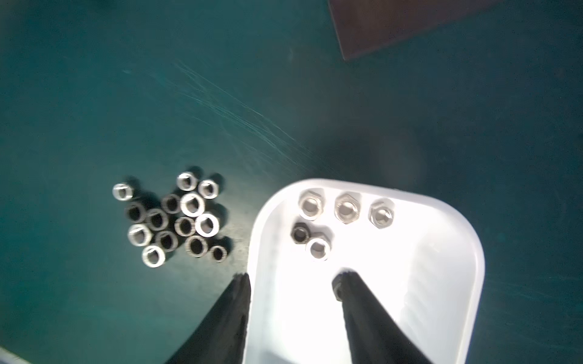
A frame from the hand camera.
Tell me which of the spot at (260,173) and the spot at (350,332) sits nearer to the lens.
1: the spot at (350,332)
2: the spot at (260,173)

1

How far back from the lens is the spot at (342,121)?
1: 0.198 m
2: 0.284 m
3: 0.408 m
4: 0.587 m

1

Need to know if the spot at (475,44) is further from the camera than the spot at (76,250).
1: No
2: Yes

1

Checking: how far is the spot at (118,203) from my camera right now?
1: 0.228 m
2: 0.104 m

1

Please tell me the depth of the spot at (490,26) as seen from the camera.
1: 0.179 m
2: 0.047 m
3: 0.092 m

1

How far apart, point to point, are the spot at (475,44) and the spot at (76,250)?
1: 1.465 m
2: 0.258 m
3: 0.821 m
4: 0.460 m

4

